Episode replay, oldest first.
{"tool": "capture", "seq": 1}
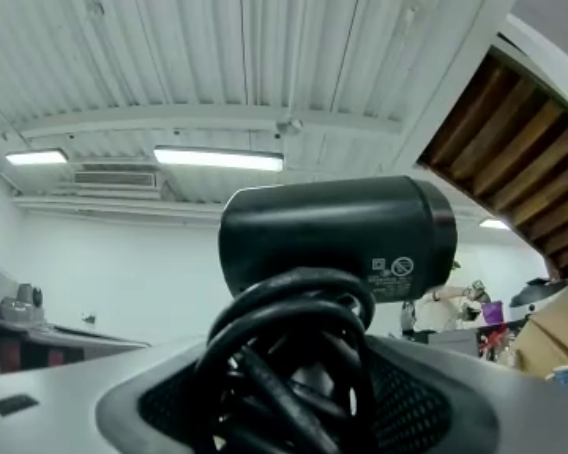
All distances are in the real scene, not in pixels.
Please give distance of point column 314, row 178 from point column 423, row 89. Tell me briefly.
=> My estimate is 1.5 metres.
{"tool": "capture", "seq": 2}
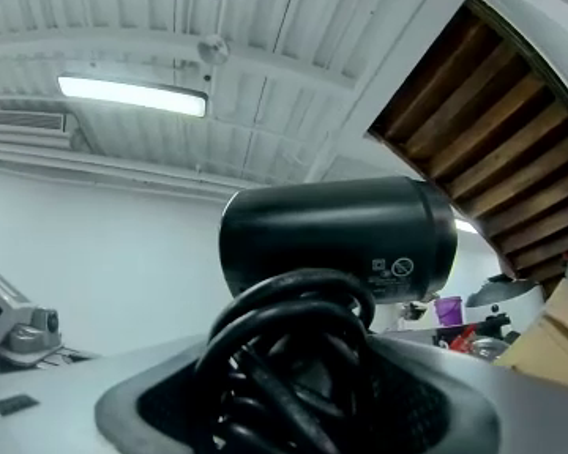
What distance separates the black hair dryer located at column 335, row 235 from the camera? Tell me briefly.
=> Its depth is about 0.1 metres.
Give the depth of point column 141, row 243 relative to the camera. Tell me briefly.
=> I'd estimate 2.3 metres.
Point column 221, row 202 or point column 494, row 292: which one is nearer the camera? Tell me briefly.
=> Closer: point column 494, row 292
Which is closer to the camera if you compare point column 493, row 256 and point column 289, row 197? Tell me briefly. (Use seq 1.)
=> That would be point column 289, row 197.
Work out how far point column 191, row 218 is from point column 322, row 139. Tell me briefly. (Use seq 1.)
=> 2.0 metres or so.
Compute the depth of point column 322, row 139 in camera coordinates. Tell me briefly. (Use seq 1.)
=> Approximately 2.2 metres.
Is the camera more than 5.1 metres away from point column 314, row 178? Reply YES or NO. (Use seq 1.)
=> NO
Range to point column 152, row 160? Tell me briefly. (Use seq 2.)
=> The depth is 2.6 metres.
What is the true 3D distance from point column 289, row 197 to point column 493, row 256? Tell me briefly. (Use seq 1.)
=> Estimated: 4.7 metres.
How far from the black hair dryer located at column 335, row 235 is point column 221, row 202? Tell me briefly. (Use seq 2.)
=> I'd say 2.7 metres.
